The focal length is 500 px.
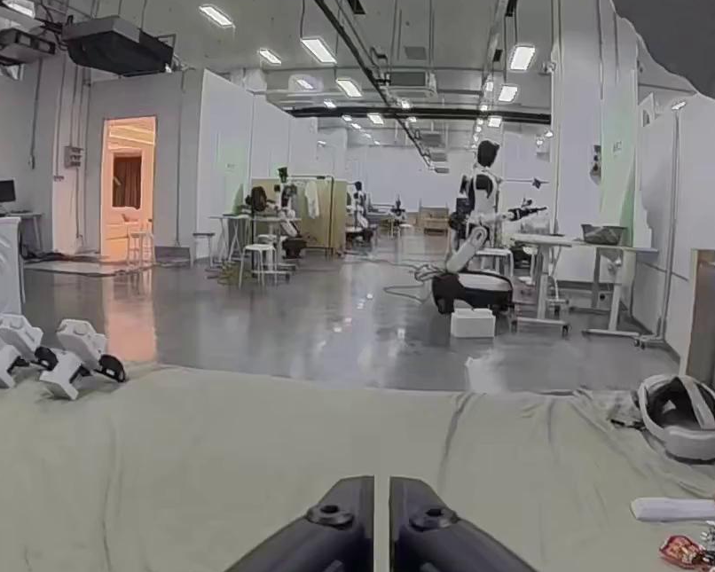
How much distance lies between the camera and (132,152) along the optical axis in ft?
24.29

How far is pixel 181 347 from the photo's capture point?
3.33 meters

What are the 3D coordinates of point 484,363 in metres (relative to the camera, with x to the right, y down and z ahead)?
(0.810, 0.496, 3.131)

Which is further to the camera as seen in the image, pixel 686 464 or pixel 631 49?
pixel 631 49

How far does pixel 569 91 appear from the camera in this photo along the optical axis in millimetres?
5704

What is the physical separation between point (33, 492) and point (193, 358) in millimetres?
2480

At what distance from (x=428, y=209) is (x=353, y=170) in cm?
130.9

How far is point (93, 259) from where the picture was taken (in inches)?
276.51

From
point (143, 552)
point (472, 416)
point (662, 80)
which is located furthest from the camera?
point (662, 80)

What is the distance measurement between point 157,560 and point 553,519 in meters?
0.56

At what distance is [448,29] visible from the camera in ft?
24.75

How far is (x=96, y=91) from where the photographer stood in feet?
23.91

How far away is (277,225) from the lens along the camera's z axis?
6.95m

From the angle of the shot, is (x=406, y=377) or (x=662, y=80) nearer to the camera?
(x=406, y=377)

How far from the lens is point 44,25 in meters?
5.87

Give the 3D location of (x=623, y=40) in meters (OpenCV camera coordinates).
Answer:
(3.425, -3.196, 5.448)

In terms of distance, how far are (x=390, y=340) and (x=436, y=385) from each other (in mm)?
984

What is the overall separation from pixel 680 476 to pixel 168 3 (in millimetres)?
8792

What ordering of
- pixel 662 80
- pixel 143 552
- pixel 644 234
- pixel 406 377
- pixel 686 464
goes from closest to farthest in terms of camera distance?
pixel 143 552
pixel 686 464
pixel 406 377
pixel 644 234
pixel 662 80

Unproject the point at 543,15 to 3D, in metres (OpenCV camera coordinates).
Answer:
(2.691, -3.969, 6.374)

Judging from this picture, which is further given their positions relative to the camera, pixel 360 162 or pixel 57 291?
pixel 360 162

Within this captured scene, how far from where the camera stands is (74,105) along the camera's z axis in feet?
23.19

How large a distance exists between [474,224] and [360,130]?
382.2 cm
